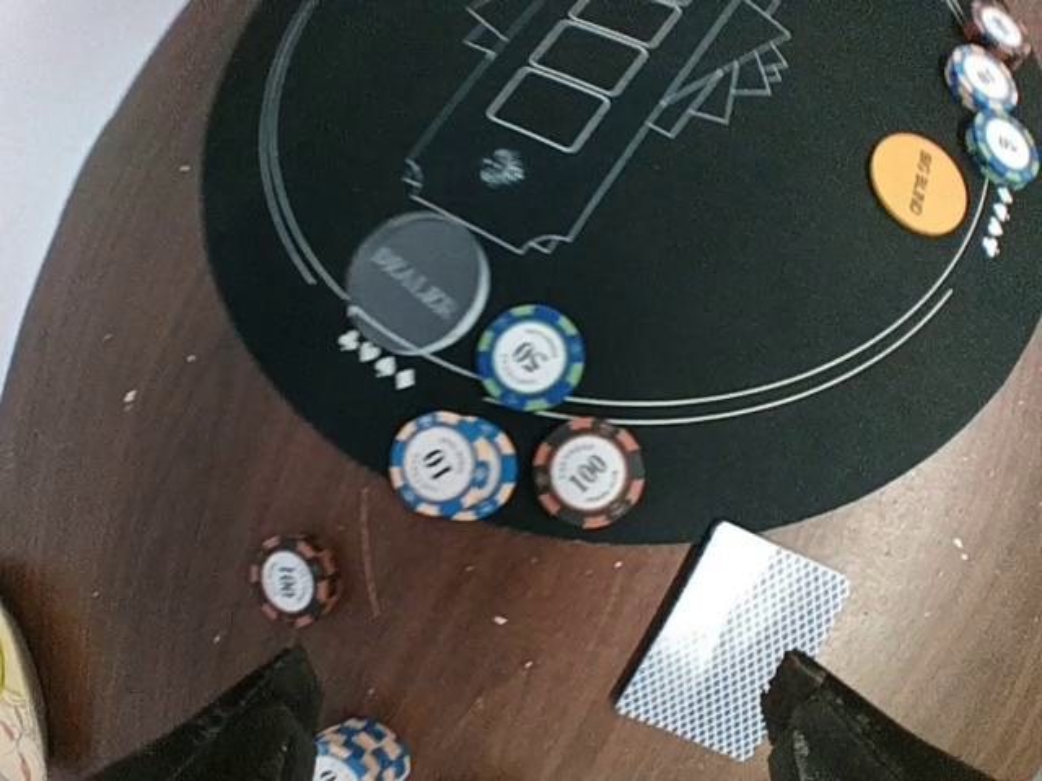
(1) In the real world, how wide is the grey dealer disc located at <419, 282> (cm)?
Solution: 6.1 cm
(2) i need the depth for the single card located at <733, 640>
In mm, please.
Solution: 188 mm
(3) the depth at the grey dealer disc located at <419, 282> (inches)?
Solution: 8.4 in
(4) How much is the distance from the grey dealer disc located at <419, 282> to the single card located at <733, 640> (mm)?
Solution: 187 mm
